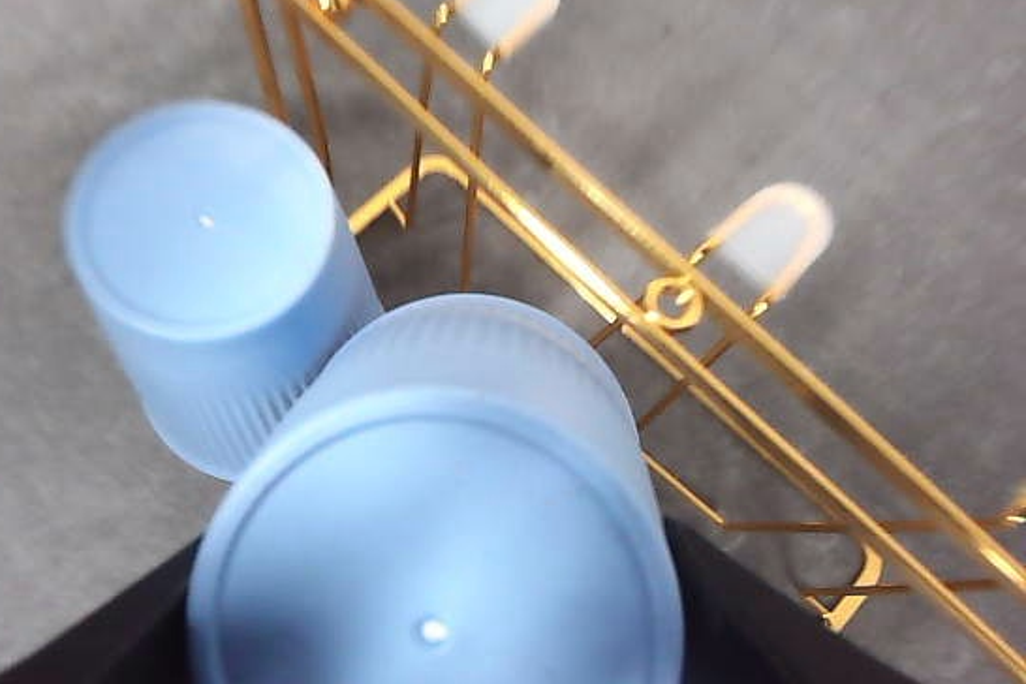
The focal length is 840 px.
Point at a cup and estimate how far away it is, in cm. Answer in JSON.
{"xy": [218, 265], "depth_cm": 18.1}
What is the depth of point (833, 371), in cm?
32.4
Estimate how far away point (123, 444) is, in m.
0.313
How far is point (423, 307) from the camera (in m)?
0.130
